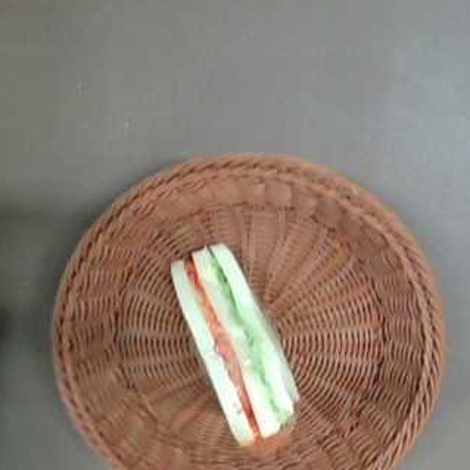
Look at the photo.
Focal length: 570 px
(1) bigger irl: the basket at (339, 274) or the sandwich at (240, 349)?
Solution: The basket.
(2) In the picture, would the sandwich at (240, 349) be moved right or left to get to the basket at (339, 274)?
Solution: Right.
